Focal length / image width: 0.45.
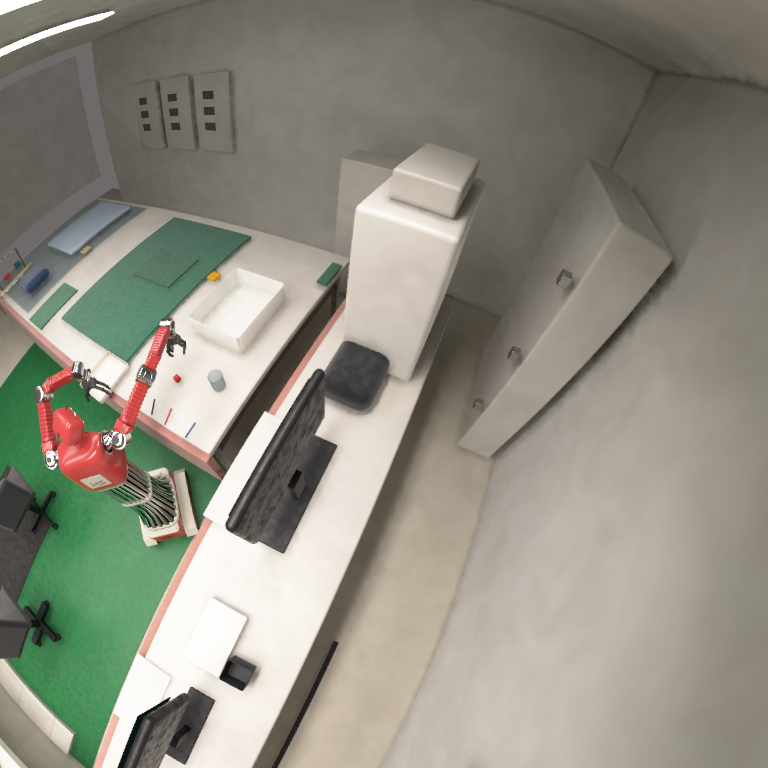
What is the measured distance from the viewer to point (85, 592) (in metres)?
1.70

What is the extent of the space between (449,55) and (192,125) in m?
3.27

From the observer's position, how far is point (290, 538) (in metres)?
1.64

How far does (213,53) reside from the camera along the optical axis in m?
2.26

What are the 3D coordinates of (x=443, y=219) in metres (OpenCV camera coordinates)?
(0.272, -0.752, 1.440)

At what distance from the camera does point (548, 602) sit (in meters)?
1.21

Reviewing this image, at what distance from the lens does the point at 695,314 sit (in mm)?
957

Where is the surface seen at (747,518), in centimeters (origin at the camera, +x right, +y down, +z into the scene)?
(93.9, 34.7, 48.0)

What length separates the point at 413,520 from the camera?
2594 millimetres

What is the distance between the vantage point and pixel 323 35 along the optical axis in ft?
6.62

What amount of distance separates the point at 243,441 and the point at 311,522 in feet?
4.31

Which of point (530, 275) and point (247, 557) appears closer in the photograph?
point (247, 557)

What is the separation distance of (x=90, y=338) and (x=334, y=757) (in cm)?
374.2

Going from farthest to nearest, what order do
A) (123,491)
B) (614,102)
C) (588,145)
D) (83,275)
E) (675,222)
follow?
1. (83,275)
2. (588,145)
3. (614,102)
4. (123,491)
5. (675,222)

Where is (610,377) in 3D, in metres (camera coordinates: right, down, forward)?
(1.192, -0.034, 1.546)

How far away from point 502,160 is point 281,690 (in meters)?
4.18

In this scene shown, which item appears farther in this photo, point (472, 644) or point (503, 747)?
point (472, 644)

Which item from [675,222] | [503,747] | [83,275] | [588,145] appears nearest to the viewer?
[503,747]

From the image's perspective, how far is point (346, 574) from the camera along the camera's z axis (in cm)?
229.0

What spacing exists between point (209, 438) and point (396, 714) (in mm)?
2396

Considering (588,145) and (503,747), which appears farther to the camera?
(588,145)

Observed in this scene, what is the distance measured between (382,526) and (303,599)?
1.12 meters

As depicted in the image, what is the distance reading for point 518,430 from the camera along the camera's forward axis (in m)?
2.50
